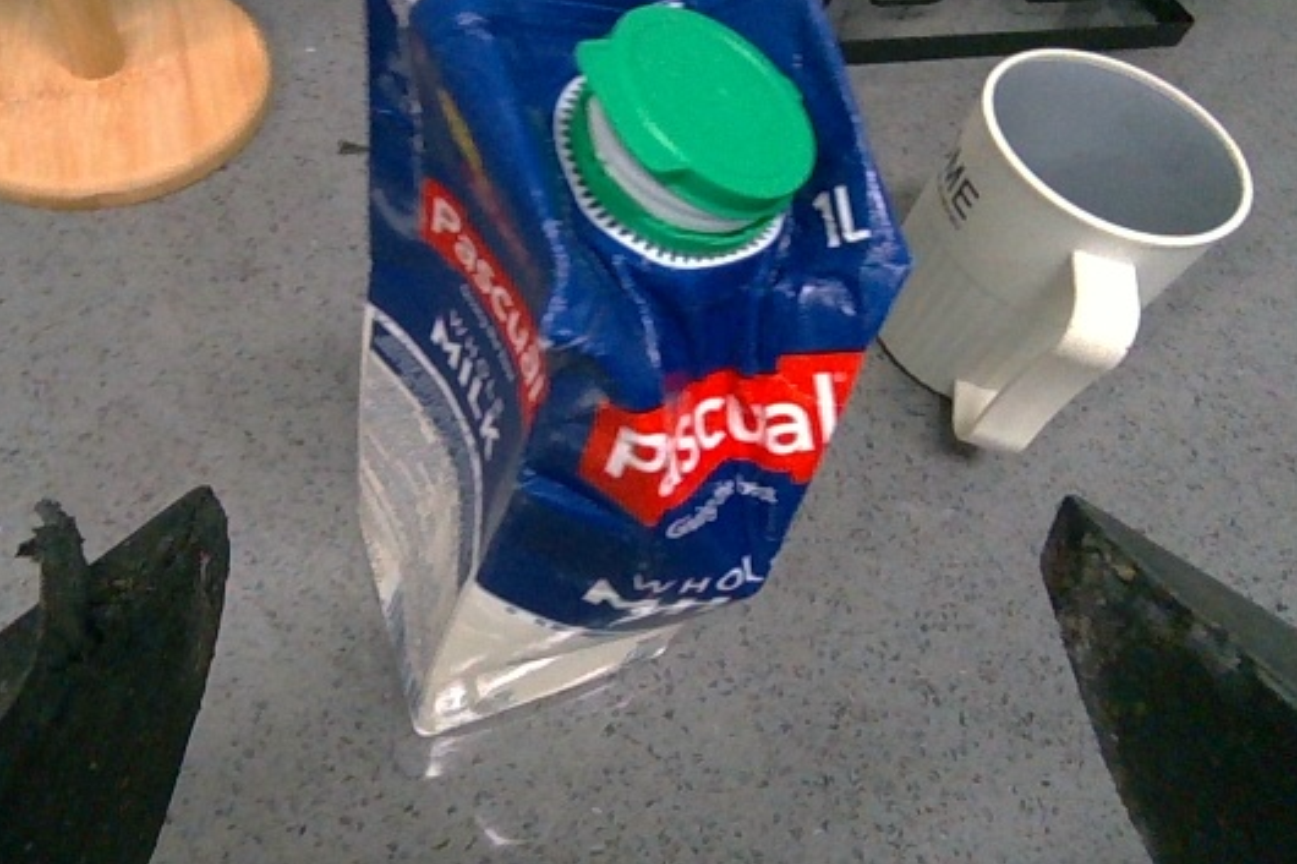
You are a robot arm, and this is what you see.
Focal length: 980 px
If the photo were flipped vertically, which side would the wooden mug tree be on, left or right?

left

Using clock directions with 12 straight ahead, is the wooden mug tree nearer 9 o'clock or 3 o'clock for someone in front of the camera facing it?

3 o'clock

